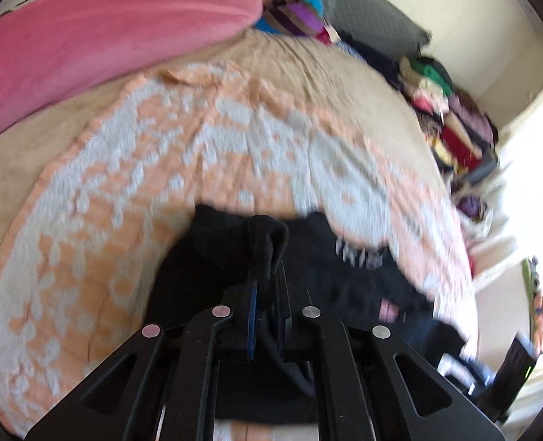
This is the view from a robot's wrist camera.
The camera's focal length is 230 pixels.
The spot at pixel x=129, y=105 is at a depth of 0.251 meters.
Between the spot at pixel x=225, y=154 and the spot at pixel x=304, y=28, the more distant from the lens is the spot at pixel x=304, y=28.
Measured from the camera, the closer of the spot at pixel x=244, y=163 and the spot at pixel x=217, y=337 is the spot at pixel x=217, y=337.
